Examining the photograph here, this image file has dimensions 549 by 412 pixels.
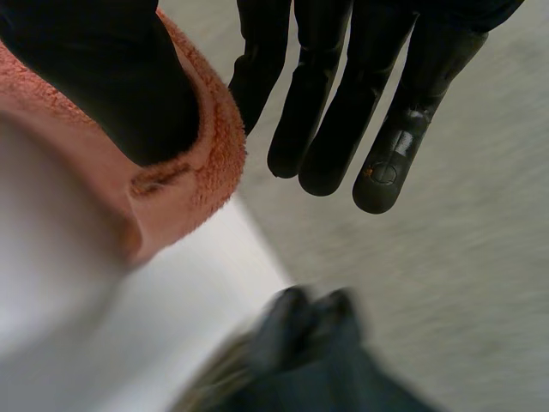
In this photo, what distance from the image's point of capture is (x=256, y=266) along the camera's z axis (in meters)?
0.641

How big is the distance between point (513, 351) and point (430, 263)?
0.661 feet

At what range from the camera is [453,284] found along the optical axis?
1.985ft

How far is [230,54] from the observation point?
70.4 centimetres

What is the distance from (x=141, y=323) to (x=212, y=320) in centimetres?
11.4

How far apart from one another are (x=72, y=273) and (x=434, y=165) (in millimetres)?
567

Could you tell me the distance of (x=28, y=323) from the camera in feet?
0.928

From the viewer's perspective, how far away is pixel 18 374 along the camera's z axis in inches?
10.21

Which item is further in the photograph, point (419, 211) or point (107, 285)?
point (419, 211)

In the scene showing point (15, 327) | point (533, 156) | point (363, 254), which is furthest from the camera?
point (363, 254)

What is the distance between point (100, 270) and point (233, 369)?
7.09 inches

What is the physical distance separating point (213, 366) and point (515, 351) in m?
0.526

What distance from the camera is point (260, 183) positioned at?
71.7 centimetres

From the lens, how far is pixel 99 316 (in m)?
0.335

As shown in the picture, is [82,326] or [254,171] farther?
[254,171]

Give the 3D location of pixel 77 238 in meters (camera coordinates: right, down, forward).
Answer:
(-0.210, 0.038, 0.364)

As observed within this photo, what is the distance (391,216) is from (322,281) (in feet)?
0.629

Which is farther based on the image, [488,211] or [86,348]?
[488,211]

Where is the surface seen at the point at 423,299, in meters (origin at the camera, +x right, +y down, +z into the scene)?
(0.283, 0.179, 0.627)

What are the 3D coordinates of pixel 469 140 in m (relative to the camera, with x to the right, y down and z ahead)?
(0.335, -0.107, 0.568)

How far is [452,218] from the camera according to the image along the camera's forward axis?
1.945 feet

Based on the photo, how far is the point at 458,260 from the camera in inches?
23.51

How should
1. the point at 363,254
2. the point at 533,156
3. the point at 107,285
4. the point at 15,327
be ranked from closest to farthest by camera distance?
the point at 15,327 < the point at 107,285 < the point at 533,156 < the point at 363,254
